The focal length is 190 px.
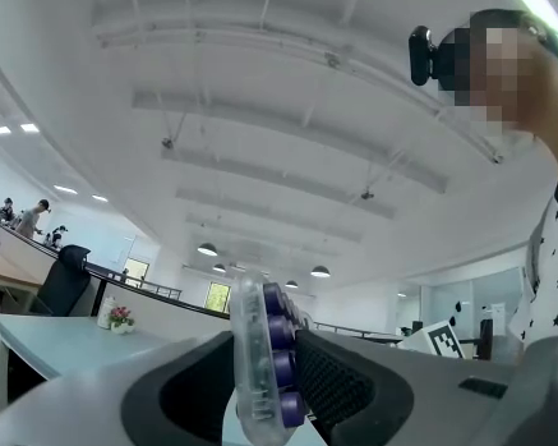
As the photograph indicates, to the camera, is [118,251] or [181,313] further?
[118,251]

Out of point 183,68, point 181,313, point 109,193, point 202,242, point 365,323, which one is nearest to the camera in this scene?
point 181,313

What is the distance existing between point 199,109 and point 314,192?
2.63 m

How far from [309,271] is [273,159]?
16.158 ft

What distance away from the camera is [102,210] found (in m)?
4.56

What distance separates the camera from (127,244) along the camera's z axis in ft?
15.33

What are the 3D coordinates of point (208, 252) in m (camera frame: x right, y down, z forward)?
(-1.706, 0.706, 4.457)

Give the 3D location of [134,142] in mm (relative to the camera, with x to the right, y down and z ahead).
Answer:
(-2565, -1510, 2839)

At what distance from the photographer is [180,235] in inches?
236.12

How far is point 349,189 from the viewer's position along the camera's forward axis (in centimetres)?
392.2

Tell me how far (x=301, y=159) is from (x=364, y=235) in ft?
10.45

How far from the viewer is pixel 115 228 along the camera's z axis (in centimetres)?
468.9

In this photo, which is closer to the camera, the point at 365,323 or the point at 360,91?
the point at 360,91

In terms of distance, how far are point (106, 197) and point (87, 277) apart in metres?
2.67

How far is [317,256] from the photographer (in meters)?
6.63

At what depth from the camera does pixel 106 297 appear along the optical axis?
3.191 ft

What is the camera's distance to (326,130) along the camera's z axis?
2.73 meters

